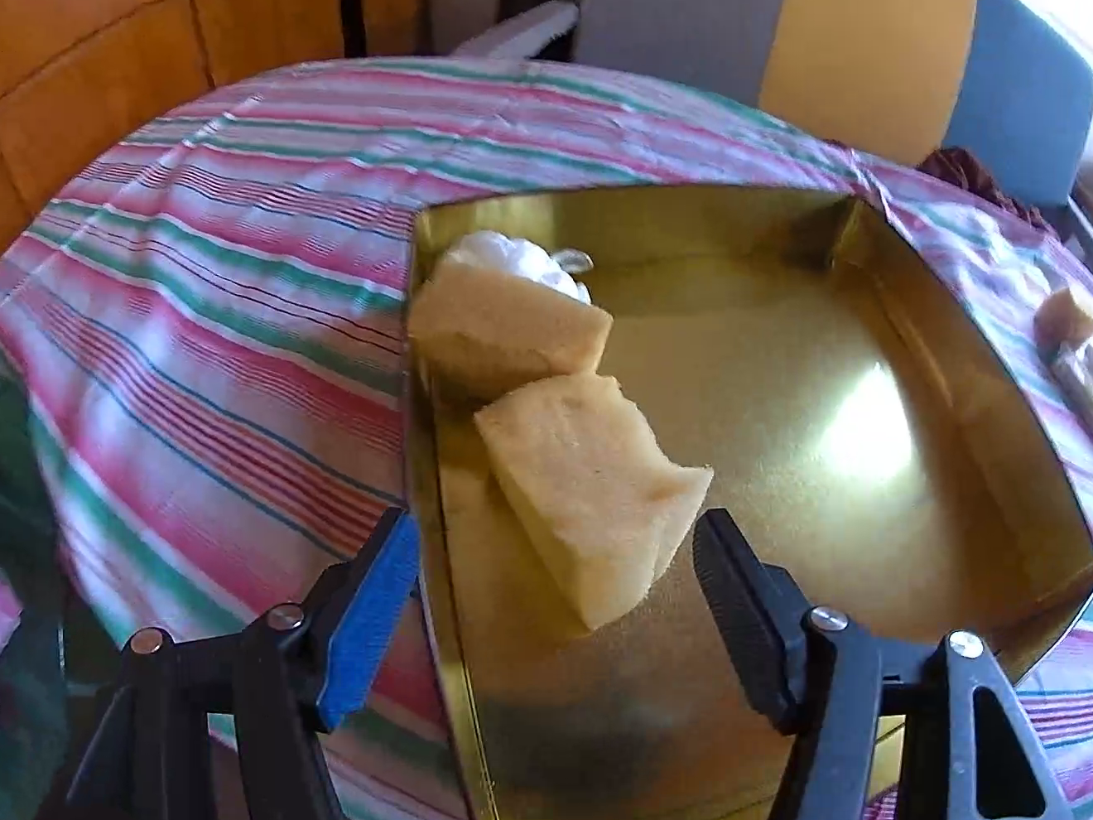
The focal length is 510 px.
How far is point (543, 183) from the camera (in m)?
0.340
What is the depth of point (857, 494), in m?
0.204
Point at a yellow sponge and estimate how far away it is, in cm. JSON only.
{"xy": [600, 501], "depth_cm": 15.6}
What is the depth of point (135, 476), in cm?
18.6
